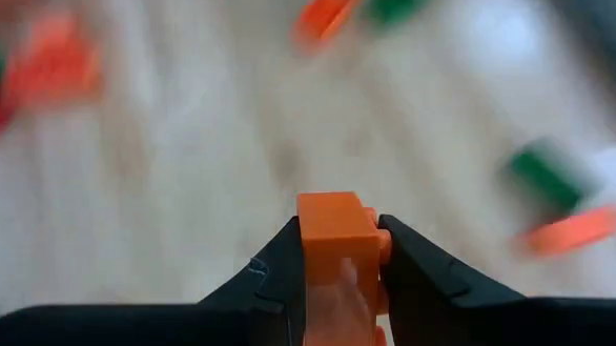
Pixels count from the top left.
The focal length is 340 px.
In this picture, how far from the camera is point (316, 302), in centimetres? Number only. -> 9.0
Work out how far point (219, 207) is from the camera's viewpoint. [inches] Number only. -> 11.0
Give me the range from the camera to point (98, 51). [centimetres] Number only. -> 31.9
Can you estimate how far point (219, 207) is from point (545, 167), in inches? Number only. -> 10.8
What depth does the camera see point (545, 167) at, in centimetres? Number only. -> 28.3
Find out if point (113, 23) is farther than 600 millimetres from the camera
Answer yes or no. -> No
